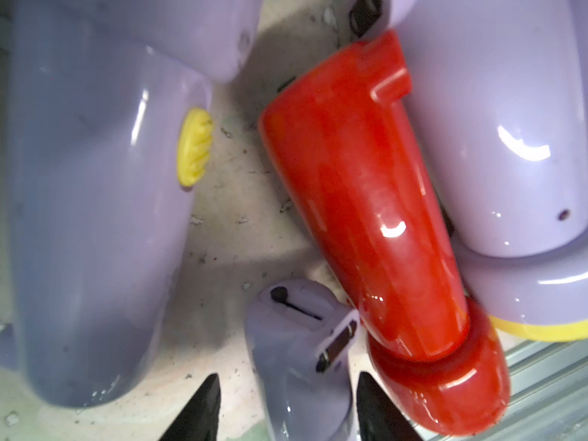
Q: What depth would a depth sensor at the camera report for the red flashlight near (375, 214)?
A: Its depth is about 5.9cm.
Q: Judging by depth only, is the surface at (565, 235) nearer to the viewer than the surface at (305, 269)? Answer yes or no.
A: yes
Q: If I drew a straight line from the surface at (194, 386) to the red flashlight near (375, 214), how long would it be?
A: Somewhere around 10.8cm.
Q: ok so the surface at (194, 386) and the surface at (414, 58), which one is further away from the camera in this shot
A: I'd go with the surface at (194, 386).
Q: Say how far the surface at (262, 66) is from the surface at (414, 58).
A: Looks like 4.2cm.
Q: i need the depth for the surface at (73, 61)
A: 3.9cm, roughly.
